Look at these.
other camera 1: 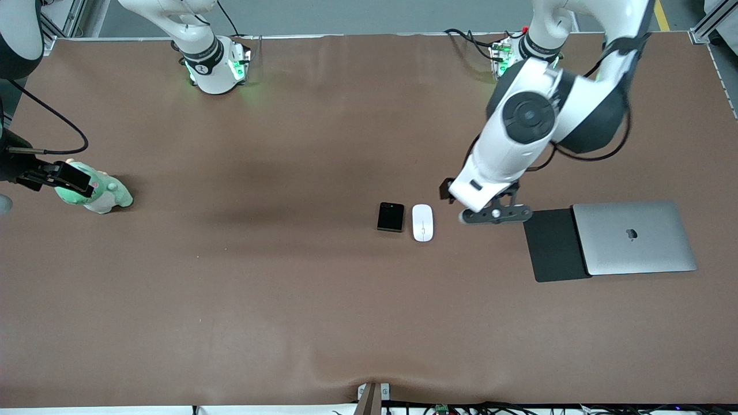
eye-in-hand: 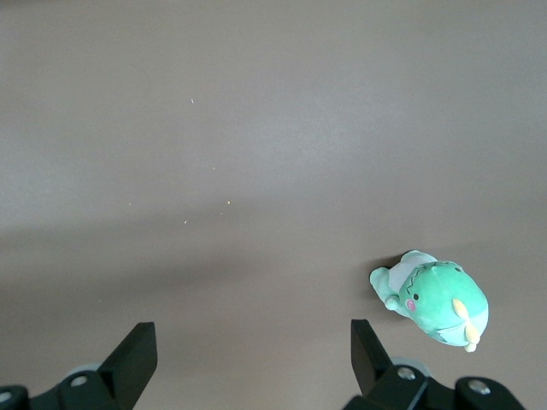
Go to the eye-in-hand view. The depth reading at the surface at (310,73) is 54.3 cm.
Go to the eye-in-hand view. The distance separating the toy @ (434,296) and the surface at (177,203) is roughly 41.3 cm.
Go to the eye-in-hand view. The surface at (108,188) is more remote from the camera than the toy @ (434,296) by 12.9 cm.
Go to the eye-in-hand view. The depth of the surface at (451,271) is 43.6 cm.
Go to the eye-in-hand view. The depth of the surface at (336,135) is 55.7 cm.
